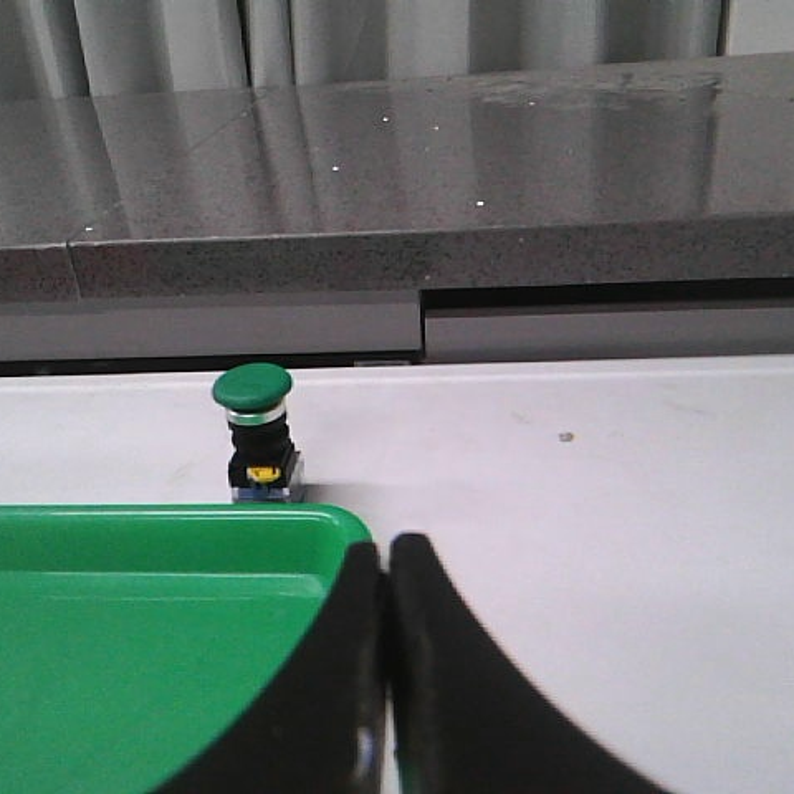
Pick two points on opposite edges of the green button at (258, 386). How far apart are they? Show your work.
True size ≈ 3.7 cm
Edge pixels: (213, 393), (292, 382)
Size in pixels = √((292 - 213)² + (393 - 382)²) = 80 px
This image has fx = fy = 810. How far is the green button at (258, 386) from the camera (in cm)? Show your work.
Depth = focal length · true size / size in pixels = 810 · 3.7 / 80 = 37.5 cm
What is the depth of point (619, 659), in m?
0.325
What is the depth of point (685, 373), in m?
0.520
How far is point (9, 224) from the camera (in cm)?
57.9
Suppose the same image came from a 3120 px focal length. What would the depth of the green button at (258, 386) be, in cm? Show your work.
Depth = focal length · true size / size in pixels = 3120 · 3.7 / 80 = 144.3 cm
